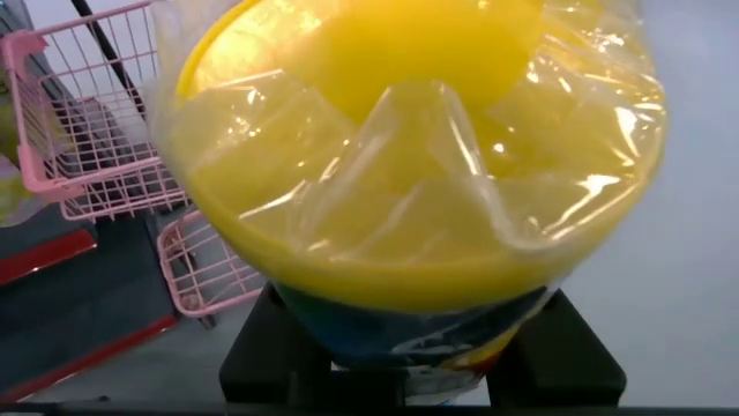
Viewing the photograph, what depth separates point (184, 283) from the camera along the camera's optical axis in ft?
3.45

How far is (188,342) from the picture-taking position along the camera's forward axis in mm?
1053

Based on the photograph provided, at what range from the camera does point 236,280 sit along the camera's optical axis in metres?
1.10

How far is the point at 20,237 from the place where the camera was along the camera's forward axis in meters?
0.63

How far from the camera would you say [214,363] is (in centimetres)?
104.4

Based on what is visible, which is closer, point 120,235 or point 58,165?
point 58,165

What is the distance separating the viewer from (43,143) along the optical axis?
1.708ft

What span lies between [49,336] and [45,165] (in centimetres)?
67.2

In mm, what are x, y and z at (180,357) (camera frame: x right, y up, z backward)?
(-510, -407, -1036)

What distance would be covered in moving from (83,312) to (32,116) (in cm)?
63.8

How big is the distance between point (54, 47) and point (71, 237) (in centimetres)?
32.2

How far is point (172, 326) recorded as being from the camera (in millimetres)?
1020

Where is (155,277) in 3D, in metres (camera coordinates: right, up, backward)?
(-0.572, -0.187, -1.023)

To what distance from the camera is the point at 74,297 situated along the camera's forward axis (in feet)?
3.20

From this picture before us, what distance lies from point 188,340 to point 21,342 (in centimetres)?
36.5

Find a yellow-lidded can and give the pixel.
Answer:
(417,150)
